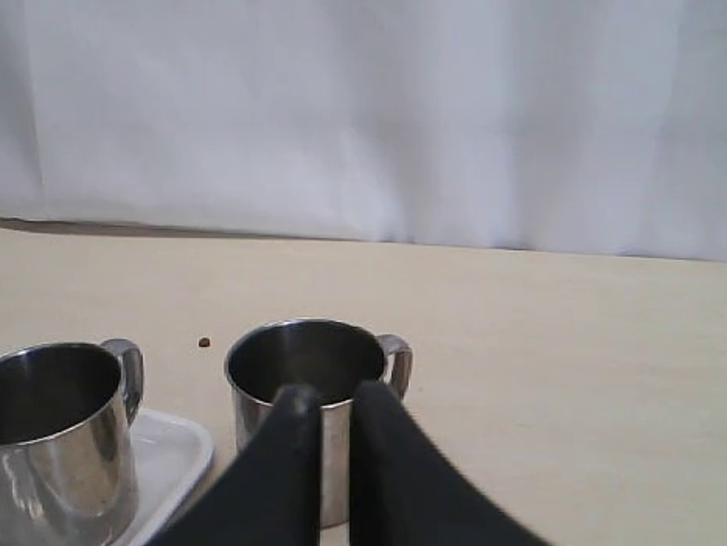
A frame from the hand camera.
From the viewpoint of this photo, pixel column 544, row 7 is 631mm away.
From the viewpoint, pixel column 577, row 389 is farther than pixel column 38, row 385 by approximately 134mm.
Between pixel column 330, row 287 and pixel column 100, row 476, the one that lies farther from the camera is pixel column 330, row 287.
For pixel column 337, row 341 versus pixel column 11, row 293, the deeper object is pixel column 11, row 293.
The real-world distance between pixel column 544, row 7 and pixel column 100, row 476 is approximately 492mm.
